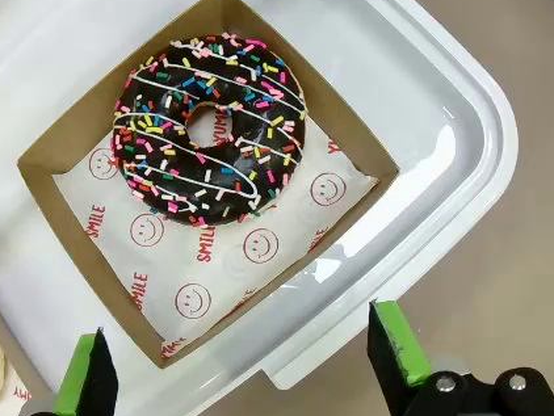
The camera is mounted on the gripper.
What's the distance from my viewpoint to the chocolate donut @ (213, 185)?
208 millimetres
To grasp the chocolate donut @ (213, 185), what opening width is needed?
92 millimetres
